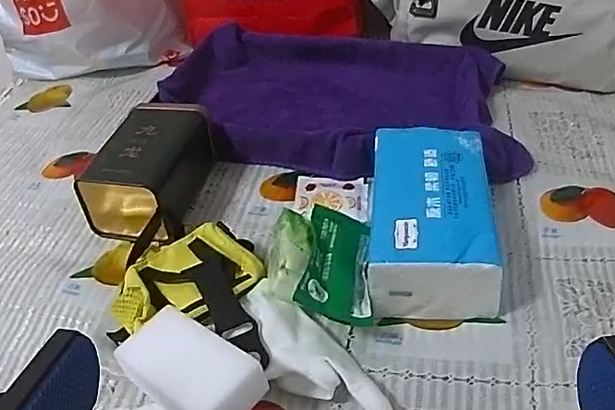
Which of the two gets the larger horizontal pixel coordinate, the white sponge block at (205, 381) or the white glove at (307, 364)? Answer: the white glove
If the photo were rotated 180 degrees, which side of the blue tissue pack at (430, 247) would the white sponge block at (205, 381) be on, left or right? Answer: right
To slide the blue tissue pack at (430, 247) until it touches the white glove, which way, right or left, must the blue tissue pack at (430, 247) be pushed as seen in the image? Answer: left
